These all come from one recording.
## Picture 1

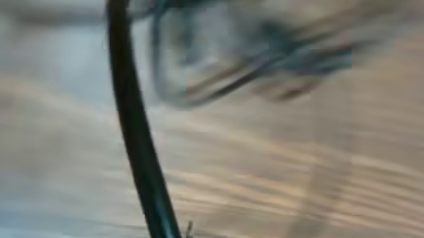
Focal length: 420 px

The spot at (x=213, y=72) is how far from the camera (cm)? Approximately 26.4 cm.
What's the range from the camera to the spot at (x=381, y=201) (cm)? Approximately 33.4 cm.
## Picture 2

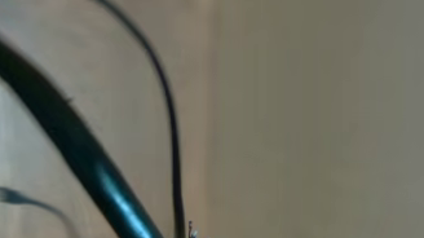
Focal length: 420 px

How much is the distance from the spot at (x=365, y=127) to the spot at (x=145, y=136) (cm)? Approximately 32.2 cm.
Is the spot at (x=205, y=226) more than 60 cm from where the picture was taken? Yes.
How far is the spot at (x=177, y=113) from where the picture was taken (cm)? Approximately 69.2 cm.
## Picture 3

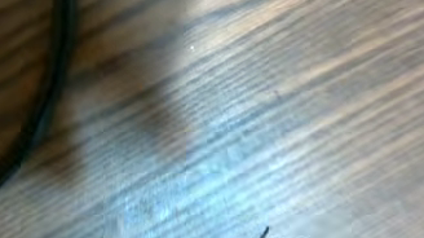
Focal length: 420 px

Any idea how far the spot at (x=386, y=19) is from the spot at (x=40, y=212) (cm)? Approximately 10.8 cm.
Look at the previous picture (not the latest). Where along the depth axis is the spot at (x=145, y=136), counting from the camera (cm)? Approximately 64.3 cm.
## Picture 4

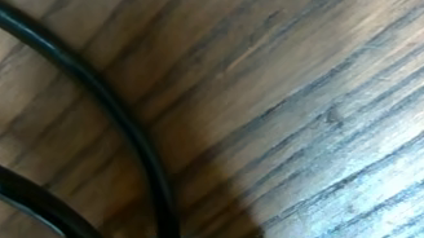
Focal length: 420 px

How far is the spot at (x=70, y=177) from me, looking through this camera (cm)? Approximately 8.9 cm.
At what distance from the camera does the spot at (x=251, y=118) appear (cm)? Approximately 8.6 cm.
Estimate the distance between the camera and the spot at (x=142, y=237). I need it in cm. Approximately 9.4 cm.
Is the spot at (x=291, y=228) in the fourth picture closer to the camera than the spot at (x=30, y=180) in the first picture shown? Yes.
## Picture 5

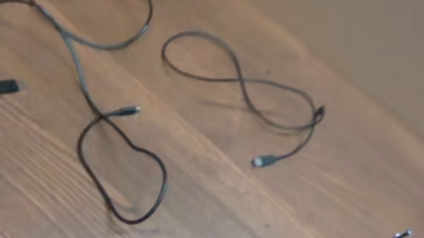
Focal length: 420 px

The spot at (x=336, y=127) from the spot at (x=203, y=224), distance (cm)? Approximately 35.2 cm.
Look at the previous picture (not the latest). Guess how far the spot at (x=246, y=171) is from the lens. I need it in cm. Approximately 9.0 cm.
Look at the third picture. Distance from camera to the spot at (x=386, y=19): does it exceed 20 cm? No.
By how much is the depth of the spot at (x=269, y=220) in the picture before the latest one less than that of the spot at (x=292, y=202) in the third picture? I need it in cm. 4.0 cm.
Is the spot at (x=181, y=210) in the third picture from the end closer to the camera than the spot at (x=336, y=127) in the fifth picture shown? Yes.
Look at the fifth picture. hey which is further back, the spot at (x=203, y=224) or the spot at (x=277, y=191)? The spot at (x=277, y=191).
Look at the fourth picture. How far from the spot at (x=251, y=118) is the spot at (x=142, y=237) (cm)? Approximately 3.6 cm.
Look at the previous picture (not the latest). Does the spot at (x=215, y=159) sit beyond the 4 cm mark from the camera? Yes.
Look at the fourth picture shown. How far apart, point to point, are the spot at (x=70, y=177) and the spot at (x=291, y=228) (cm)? Approximately 5.0 cm.
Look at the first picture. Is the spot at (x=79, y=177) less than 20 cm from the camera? No.
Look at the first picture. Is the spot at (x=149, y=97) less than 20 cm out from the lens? No.
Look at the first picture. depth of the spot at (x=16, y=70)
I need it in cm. Approximately 22.0 cm.
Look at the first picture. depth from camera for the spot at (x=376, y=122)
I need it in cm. Approximately 32.0 cm.
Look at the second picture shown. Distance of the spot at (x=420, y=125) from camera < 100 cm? Yes.
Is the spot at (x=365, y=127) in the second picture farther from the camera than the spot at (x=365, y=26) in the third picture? Yes.
